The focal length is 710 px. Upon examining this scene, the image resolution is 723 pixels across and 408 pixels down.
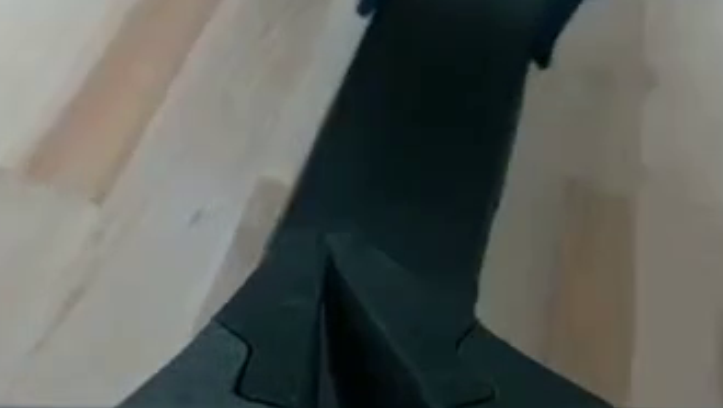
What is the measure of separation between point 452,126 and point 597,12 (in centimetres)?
17.4

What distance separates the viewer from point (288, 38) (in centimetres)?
28.1

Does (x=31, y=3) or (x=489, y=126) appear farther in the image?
(x=31, y=3)

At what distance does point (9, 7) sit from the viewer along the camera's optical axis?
0.835 ft

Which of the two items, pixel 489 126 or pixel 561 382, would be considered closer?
pixel 561 382

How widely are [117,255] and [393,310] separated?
158 mm

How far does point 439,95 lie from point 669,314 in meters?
0.119

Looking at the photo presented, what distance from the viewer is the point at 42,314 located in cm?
20.2

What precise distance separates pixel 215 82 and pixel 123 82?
3.4cm

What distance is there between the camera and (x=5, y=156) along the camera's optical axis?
223mm

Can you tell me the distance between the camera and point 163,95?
252 mm

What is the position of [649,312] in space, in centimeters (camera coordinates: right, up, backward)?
(9.4, -3.5, -25.6)

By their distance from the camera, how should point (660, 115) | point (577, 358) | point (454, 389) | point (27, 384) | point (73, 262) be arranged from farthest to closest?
point (660, 115) → point (577, 358) → point (73, 262) → point (27, 384) → point (454, 389)

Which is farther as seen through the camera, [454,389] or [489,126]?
[489,126]

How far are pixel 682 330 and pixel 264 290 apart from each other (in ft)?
0.690

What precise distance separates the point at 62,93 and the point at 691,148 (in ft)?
0.801

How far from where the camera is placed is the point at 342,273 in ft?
0.297

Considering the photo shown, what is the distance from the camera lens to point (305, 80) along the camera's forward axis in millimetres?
272

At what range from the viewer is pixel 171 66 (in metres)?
0.260

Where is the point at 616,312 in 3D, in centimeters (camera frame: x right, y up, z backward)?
(8.2, -3.5, -25.3)

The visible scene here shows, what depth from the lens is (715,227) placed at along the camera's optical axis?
283mm

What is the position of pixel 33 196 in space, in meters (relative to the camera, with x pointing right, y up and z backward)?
(-0.107, 0.002, -0.219)

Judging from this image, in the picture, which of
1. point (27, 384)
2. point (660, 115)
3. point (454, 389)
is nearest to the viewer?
point (454, 389)
